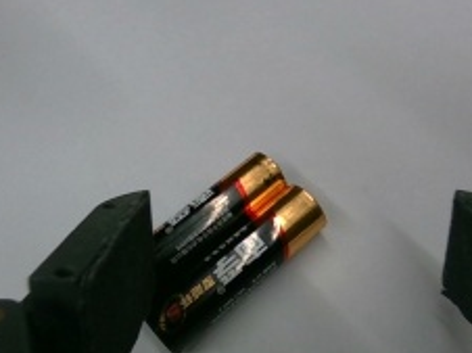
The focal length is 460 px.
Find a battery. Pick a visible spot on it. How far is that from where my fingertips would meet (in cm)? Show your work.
Where the fingertips would meet: at (296, 218), depth ≈ 11.2 cm
Battery: at (191, 306), depth ≈ 10.3 cm
Ahead = object depth − fingertip depth = 10.3 − 11.2 = -0.9 cm
Right of the fingertips ≈ -2.4 cm
Down from the fingertips ≈ 1.9 cm
Distance = √(ahead² + right² + down²) = √((-0.9)² + (-2.4)² + 1.9²) = 3.2 cm
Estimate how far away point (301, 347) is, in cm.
10.5
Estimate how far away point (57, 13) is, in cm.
18.1
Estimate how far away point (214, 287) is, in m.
0.104
